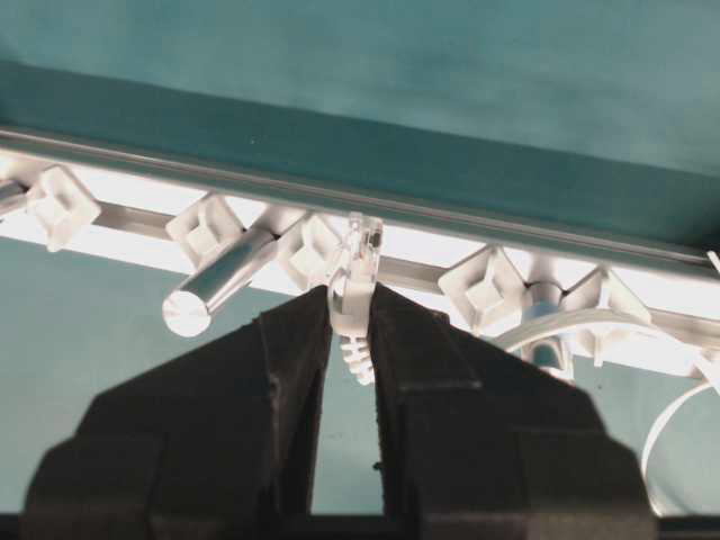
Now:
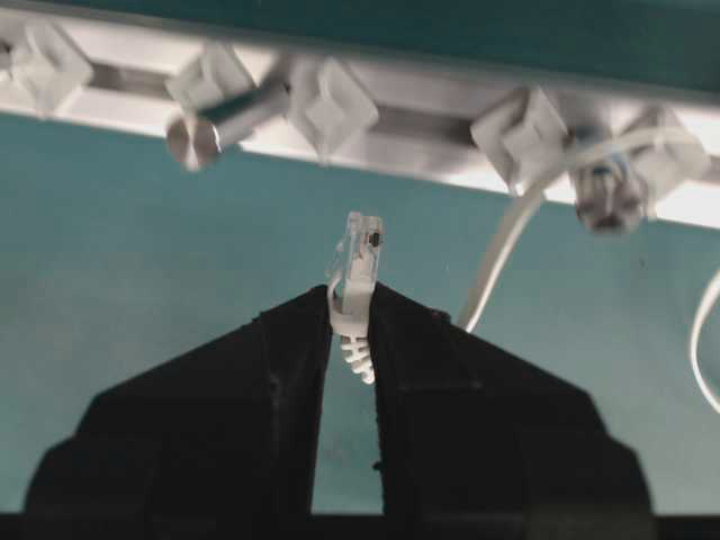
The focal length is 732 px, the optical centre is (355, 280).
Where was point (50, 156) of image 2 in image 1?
[58, 268]
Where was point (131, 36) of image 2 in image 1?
[134, 182]
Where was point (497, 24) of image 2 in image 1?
[467, 173]
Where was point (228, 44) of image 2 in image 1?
[221, 195]
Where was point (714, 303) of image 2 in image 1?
[667, 424]
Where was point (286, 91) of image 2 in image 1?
[273, 239]
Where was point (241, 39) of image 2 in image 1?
[232, 192]
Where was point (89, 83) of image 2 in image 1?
[96, 222]
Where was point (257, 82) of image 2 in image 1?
[246, 226]
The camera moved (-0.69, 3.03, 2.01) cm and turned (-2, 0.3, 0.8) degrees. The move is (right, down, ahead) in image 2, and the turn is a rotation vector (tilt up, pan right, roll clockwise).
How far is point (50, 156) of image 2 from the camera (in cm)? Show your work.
Match in image 1: (58, 268)
Lens distortion: small
Without the rotation = (58, 268) rotated by (2, -0.3, -0.8) degrees = (53, 247)
Disparity in y = 247 − 156 = 91 px
Pixels from centre = 247 − 280 = -33 px
Depth = (focal length × move down − pixels from centre × move ahead) / disparity = (732 × 3.03 − (-33) × 2.01) / 91 = (2217.96 − (-66.33)) / 91 = 2284.29 / 91 = 25.1 cm
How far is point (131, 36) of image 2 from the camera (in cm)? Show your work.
Match in image 1: (134, 182)
Lens distortion: small
Without the rotation = (134, 182) rotated by (2, -0.3, -0.8) degrees = (127, 159)
Disparity in y = 159 − 36 = 123 px
Pixels from centre = 159 − 280 = -121 px
Depth = (focal length × move down − pixels from centre × move ahead) / disparity = (732 × 3.03 − (-121) × 2.01) / 123 = (2217.96 − (-243.21)) / 123 = 2461.17 / 123 = 20.0 cm
